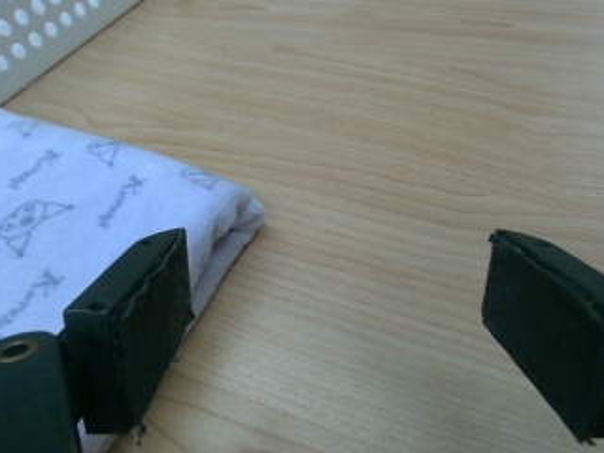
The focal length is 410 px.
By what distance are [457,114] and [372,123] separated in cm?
4.4

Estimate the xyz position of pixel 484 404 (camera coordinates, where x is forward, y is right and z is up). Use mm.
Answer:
(125, 56, -55)

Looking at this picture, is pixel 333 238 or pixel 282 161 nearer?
pixel 333 238

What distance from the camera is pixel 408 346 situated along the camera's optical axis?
0.140 meters

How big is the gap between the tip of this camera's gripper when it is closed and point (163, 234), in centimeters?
4.5

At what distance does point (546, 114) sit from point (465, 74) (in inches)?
2.02

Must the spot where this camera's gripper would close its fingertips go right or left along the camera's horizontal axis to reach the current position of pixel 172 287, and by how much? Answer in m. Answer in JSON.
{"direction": "left", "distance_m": 0.036}

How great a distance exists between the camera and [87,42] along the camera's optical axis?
317 millimetres

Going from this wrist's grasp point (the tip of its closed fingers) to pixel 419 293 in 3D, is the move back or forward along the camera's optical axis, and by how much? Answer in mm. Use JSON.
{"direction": "forward", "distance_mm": 39}

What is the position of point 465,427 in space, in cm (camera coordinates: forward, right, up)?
(12.2, 4.9, -6.0)

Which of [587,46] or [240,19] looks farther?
[240,19]

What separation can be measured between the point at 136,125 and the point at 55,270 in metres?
0.120

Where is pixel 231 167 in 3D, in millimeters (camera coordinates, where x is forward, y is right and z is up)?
(208, -36, 30)

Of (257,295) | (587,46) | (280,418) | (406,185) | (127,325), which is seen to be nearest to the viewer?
(127,325)

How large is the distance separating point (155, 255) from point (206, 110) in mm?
176

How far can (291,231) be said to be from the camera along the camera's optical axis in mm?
177

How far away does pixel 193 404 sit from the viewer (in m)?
0.136

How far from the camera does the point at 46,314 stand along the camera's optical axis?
0.136 metres

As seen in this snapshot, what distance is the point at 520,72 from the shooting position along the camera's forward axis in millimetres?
228

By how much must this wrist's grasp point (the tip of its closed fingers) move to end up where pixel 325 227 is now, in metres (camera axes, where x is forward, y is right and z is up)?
(0.064, 0.002, 0.006)

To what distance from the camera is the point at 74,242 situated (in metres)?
0.156

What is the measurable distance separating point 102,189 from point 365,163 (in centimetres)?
11.8

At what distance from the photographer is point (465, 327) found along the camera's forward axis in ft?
0.464

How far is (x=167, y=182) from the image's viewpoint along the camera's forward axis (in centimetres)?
16.5

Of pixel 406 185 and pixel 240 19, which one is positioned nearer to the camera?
pixel 406 185

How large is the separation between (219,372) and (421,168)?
0.408 ft

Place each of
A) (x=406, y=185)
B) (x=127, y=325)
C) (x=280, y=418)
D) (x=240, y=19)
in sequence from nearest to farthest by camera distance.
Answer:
(x=127, y=325), (x=280, y=418), (x=406, y=185), (x=240, y=19)
